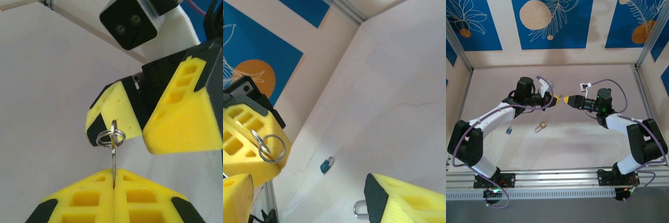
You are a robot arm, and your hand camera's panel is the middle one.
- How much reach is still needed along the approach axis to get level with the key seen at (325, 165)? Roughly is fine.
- Around 0.28 m to go.
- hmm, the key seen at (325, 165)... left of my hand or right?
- I'd say right.
